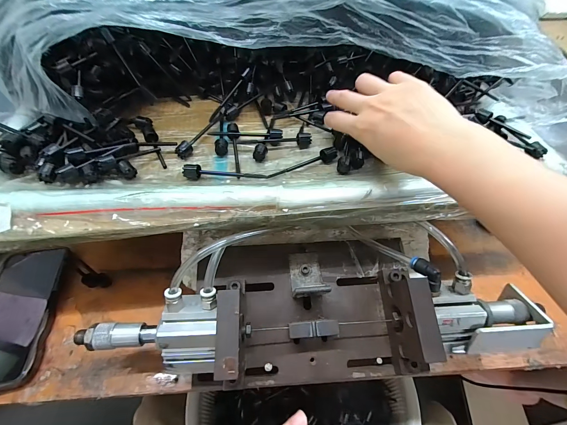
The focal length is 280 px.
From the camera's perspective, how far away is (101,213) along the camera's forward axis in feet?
0.843

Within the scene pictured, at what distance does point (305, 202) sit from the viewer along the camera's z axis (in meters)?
0.267

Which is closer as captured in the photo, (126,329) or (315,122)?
(126,329)

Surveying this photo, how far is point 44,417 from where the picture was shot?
1001mm

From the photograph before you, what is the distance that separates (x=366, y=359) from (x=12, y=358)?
1.375ft

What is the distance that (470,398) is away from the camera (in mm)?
748

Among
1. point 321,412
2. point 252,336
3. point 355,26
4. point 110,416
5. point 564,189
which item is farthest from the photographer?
point 110,416

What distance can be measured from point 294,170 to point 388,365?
233mm

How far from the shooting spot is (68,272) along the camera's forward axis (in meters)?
0.364

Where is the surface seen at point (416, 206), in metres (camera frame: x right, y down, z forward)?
(0.133, -0.006, 0.280)

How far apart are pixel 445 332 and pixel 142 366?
0.313 m

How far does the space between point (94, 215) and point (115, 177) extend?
2.14 inches

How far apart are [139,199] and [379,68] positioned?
0.358 metres

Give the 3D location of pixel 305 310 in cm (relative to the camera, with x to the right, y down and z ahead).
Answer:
(2.5, 11.0, 31.1)

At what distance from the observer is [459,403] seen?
0.746 meters

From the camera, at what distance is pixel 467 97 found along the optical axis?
0.392m

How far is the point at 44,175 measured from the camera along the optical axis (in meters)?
0.265

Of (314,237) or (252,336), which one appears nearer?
(252,336)

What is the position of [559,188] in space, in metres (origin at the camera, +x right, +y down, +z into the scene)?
(0.165, -0.014, 0.167)

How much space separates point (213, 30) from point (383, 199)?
24.2 cm

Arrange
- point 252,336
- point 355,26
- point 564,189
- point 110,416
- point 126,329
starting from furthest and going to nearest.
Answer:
point 110,416, point 355,26, point 252,336, point 126,329, point 564,189

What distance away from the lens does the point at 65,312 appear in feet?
1.107

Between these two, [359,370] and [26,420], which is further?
[26,420]
